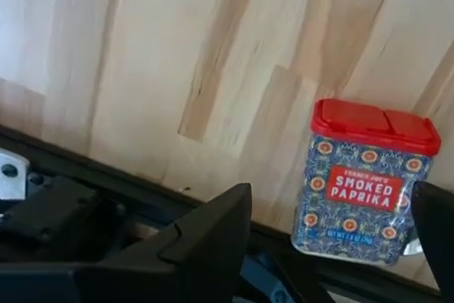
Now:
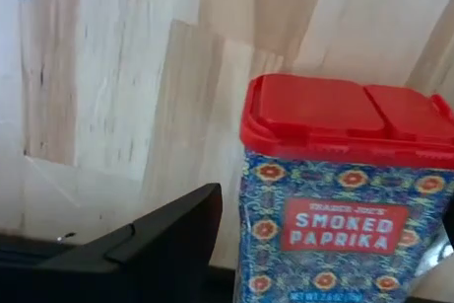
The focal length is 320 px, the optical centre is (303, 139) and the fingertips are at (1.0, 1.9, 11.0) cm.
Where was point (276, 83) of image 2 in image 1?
[331, 103]
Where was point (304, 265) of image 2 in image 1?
[338, 211]
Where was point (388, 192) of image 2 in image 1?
[389, 168]
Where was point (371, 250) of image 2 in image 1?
[379, 206]
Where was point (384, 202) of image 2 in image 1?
[387, 174]
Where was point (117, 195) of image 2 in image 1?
[221, 166]
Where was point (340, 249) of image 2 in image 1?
[360, 203]
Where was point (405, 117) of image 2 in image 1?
[401, 125]
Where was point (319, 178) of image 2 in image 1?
[351, 154]
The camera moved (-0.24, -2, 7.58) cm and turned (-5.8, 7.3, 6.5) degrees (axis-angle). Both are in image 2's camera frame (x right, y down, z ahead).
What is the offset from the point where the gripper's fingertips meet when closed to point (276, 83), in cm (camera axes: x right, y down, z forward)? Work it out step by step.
In image 1: (331, 103)
Lens distortion: small, but there's too little parallax to triangulate reliably
Estimated depth ≈ 10.1 cm
Right of the camera = (x − centre x) × depth / focal length = (276 − 303) × 10.1 / 320 = -0.9 cm
Down from the camera = (y − centre y) × depth / focal length = (83 − 139) × 10.1 / 320 = -1.8 cm
Offset = (right, down, depth) − fingertips = (-0.9, -1.8, 10.1) − (1.0, 1.9, 11.0) = (-1.9, -3.7, -0.9) cm
Would the fingertips close on that exact spot? no
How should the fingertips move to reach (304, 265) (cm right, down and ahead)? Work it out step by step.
In image 1: (338, 211)
Lens distortion: small
Corrected for the turn = (338, 211) rotated by (5.8, -7.3, -6.5) degrees = (303, 175)
Shift in y = 175 − 265 = -90 px
Pixels from centre = 175 − 139 = 36 px
Depth = (focal length × move down − pixels from centre × move ahead) / shift = (320 × (-2) − 36 × 7.58) / (-90) = (-640 − 272.88) / (-90) = -912.88 / (-90) = 10.1 cm
Right of the camera = (x − centre x) × depth / focal length = (304 − 303) × 10.1 / 320 = 0.0 cm
Down from the camera = (y − centre y) × depth / focal length = (265 − 139) × 10.1 / 320 = 4.0 cm
Offset = (right, down, depth) − fingertips = (0.0, 4.0, 10.1) − (1.0, 1.9, 11.0) = (-1.0, 2.1, -0.9) cm
Would the fingertips close on that exact spot? maybe
